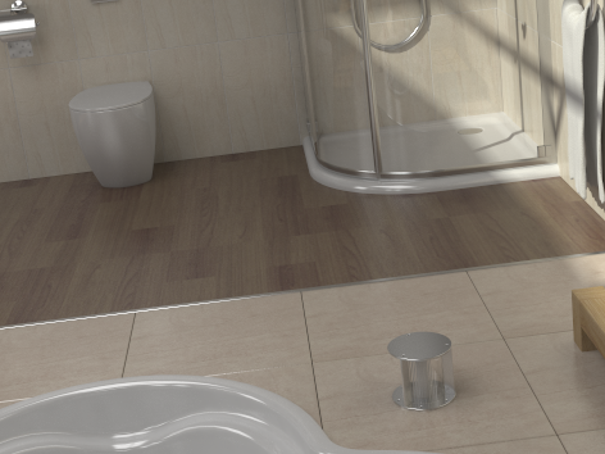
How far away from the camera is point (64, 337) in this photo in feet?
10.8

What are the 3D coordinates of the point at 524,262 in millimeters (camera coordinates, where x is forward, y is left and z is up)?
(3438, -667, -105)

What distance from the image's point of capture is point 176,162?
5004 millimetres

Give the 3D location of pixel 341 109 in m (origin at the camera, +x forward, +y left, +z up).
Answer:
(4.27, -0.15, 0.44)

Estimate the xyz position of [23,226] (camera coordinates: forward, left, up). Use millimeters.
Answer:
(4354, 1073, 3)

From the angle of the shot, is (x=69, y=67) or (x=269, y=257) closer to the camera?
(x=269, y=257)

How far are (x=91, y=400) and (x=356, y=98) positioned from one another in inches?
68.8

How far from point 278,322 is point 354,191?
118cm

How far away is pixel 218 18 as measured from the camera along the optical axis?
15.9 ft

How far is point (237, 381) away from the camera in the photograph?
113 inches

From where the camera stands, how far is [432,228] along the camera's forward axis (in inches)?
150

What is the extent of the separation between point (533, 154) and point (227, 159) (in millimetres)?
1398

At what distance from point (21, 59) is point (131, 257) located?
141 centimetres

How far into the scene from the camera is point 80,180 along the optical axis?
4.90 metres

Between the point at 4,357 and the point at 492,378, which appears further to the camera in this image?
the point at 4,357

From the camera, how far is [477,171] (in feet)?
13.8

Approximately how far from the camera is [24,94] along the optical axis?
16.0 ft

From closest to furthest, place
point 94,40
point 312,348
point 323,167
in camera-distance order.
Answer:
point 312,348
point 323,167
point 94,40

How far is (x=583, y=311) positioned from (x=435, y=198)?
1.40m

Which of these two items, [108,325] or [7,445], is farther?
[108,325]

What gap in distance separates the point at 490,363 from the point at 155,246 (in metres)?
1.51

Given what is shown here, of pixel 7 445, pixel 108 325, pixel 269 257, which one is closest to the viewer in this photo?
pixel 7 445

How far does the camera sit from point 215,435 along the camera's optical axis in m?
2.83
